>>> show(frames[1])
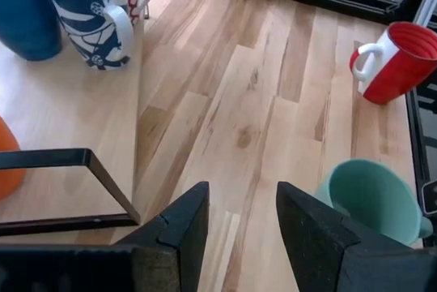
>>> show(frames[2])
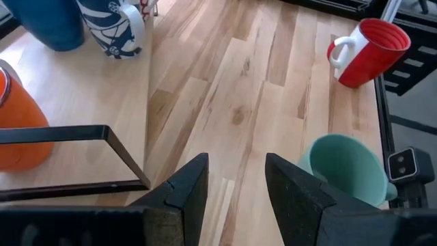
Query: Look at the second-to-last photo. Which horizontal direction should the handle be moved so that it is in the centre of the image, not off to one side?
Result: right
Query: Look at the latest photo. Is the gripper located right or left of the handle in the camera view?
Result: right
